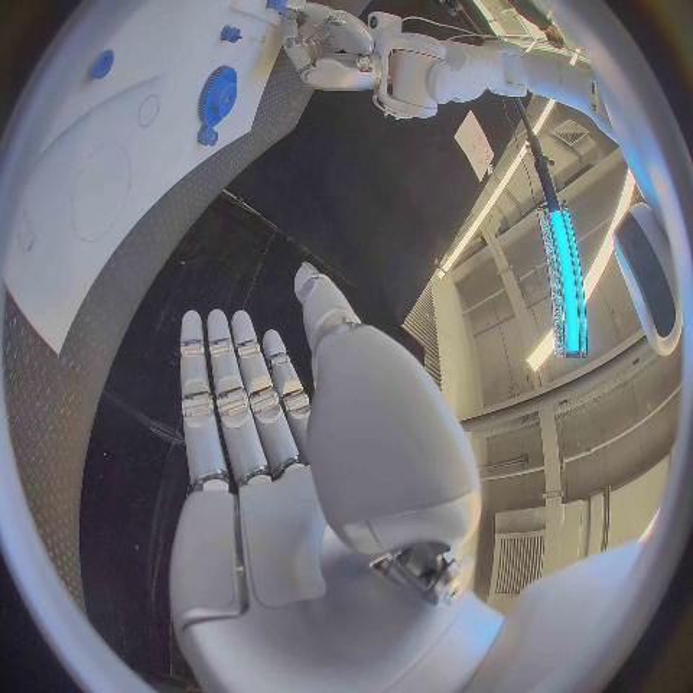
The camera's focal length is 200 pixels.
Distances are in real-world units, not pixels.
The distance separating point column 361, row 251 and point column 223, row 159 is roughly 85.2 centimetres.
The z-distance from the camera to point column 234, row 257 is 76.8 centimetres.
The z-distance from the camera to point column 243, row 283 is 77.2 centimetres.
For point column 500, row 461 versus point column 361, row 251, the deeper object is point column 500, row 461.
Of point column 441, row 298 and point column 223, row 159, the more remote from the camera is point column 441, row 298.
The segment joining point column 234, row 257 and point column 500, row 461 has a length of 293.5 centimetres.
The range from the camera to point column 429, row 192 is 85.4 centimetres.
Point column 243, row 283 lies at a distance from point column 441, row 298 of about 219.2 centimetres.
